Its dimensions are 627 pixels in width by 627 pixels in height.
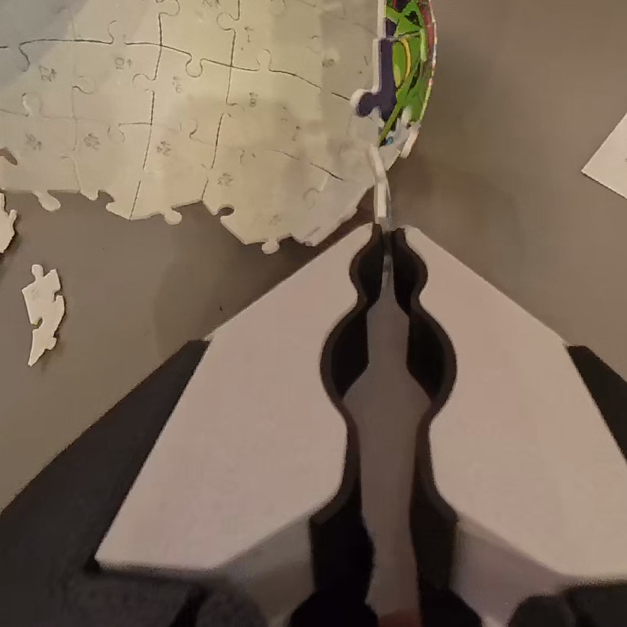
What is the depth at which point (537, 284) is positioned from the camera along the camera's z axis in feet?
0.53

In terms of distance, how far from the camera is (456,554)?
71 millimetres

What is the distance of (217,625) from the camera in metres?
0.06

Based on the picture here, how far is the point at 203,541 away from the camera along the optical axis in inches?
2.74

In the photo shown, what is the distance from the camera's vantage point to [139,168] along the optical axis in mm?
214

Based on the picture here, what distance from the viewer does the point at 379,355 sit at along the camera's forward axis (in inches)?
7.35
